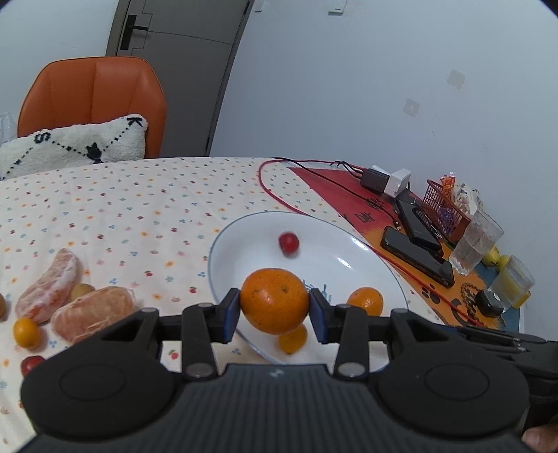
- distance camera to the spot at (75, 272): 0.177 meters.
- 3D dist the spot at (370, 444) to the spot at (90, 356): 0.074 meters.
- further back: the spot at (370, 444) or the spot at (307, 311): The spot at (307, 311).
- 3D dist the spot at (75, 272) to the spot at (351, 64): 1.113 meters.
